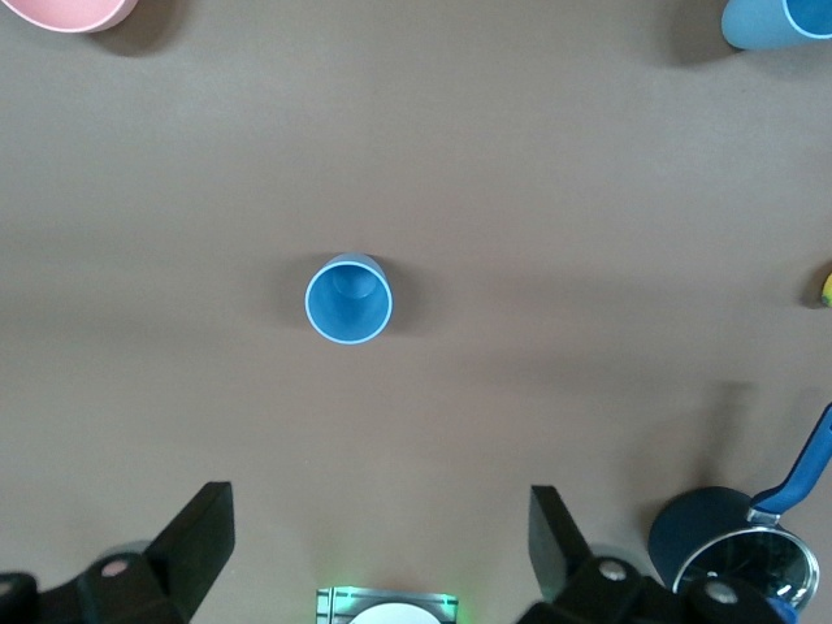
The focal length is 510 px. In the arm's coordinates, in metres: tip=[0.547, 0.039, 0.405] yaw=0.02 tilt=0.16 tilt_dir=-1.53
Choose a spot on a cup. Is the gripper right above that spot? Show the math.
Cup: pixel (347, 293)
Where the gripper would land: (404, 268)
Offset right in the image: about -0.063 m
Offset up in the image: about -0.026 m
Image right, in the arm's axes = (cos(yaw), sin(yaw)) = (cos(0.02), sin(0.02)) = (1.000, 0.020)
Image up, in the arm's axes = (-sin(yaw), cos(yaw)) = (-0.020, 1.000)
Move = offset right * image right + offset up * image up = -0.063 * (1.000, 0.020) + (-0.026) * (-0.020, 1.000) = (-0.062, -0.027) m
New position = tip + move = (0.547, 0.039) + (-0.062, -0.027) = (0.485, 0.012) m
Length of the move = sqrt((-0.062)^2 + (-0.027)^2) = 0.068 m
Lined up (within 0.02 m)? 0.068 >= 0.02, so no
